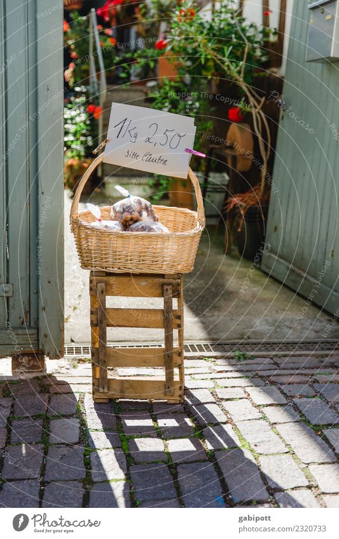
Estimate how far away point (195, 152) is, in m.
2.62
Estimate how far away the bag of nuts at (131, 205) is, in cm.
257.0
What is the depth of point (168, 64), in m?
7.75
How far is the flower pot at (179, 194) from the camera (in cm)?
634.8
